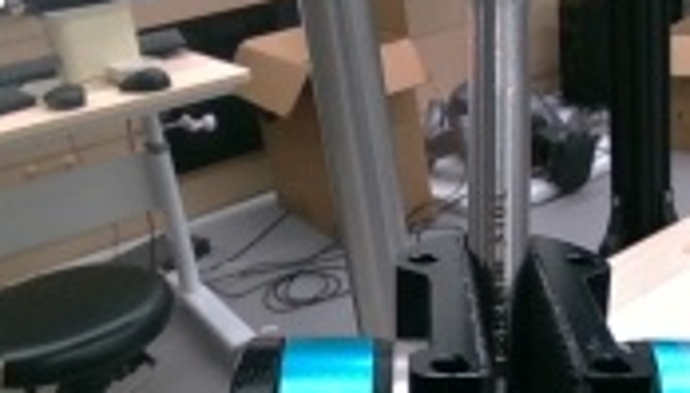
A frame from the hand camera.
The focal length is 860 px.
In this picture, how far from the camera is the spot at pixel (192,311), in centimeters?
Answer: 209.4 centimeters.
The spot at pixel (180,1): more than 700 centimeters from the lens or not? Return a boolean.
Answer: False
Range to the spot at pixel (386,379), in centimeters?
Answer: 8.4 centimeters.
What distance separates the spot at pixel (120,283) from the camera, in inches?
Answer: 52.0 inches.
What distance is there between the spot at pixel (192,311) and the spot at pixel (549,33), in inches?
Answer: 82.0 inches.
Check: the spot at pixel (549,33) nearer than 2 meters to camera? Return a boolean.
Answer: False
